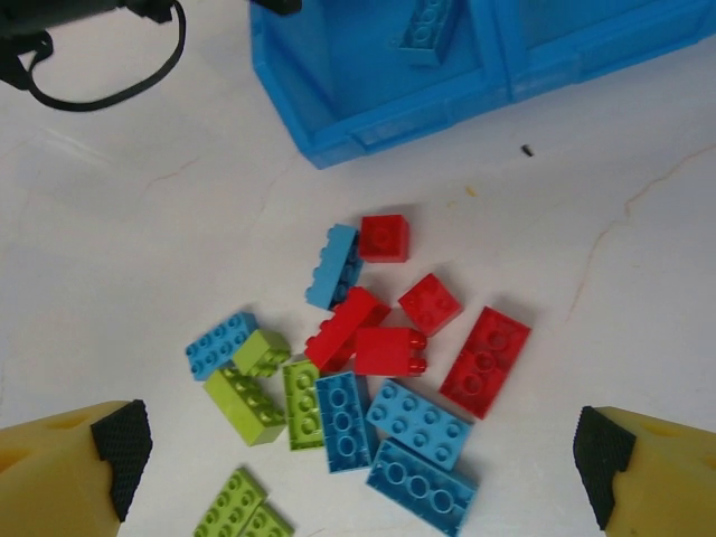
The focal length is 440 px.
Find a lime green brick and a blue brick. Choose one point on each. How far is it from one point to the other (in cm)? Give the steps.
Lime green brick: pixel (264, 351), depth ≈ 32.7 cm
Blue brick: pixel (439, 495), depth ≈ 26.8 cm
Offset across the image ≈ 14.2 cm
Depth offset = 32.7 - 26.8 = 5.9 cm
Distance = sqrt(offset across the image^2 + depth offset^2) = sqrt(14.2^2 + 5.9^2) = 15.4 cm
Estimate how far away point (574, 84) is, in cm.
29.6
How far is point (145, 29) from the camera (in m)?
0.545
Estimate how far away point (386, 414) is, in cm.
29.2
